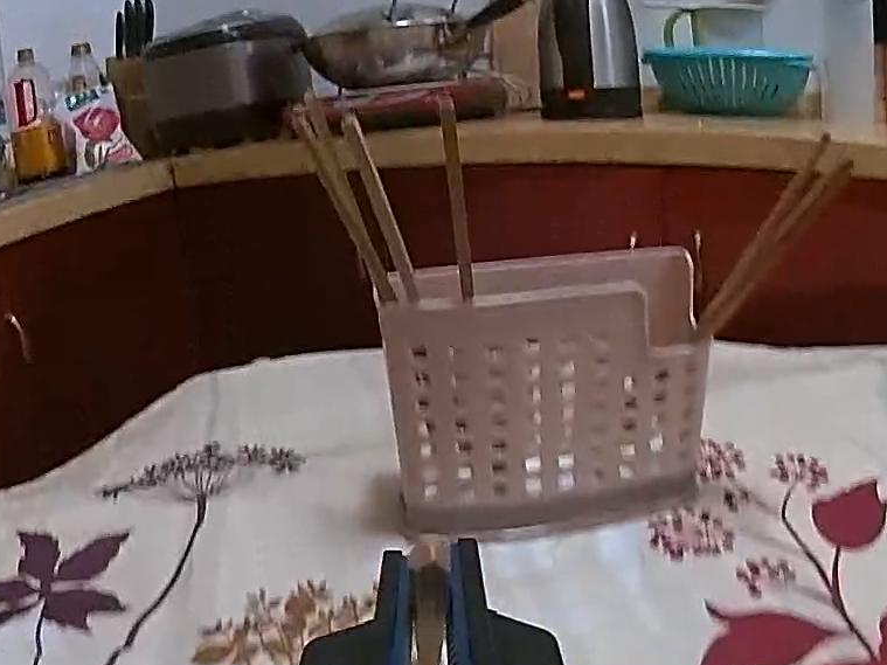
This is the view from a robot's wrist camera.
### In a vertically flipped version of this photo, is the kettle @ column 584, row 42 on the left or right?
right

### Would shoving the kettle rightward bring it closer to the middle of the picture?
no

